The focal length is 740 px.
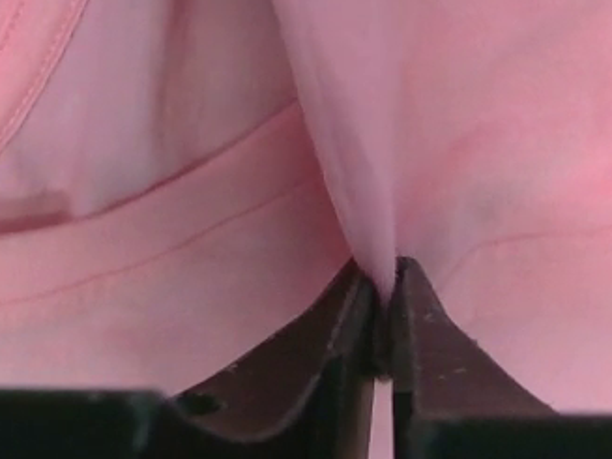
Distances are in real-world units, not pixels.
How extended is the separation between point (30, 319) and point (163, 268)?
27 mm

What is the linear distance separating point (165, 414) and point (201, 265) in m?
0.129

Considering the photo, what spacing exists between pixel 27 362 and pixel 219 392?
0.097 metres

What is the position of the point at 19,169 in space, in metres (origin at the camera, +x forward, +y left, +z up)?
(0.144, 0.052, 0.011)

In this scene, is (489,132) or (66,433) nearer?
(66,433)

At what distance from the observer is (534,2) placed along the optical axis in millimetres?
152

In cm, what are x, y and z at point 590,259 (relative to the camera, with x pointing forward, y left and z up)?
(19.2, -7.7, -0.8)

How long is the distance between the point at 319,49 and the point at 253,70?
0.013 metres

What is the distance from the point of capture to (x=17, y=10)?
13.1 centimetres

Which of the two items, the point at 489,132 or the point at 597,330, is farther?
the point at 597,330

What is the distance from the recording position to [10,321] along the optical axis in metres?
0.154

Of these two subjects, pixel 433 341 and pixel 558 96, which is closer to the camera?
pixel 433 341

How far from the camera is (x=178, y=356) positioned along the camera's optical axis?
178 mm

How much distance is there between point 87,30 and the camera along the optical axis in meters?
0.135

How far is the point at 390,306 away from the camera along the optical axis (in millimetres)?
120

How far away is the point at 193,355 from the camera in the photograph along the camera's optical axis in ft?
0.585

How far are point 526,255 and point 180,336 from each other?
0.088m

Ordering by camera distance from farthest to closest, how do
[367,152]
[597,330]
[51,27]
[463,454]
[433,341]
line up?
[597,330] > [367,152] > [51,27] > [433,341] > [463,454]

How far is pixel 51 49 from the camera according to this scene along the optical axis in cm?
13.5

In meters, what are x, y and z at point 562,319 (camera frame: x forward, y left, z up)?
(0.205, -0.074, -0.026)

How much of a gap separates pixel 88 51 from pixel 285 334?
0.221 feet

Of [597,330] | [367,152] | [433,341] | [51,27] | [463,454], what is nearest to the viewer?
[463,454]

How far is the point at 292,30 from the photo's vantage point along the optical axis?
14.0 cm
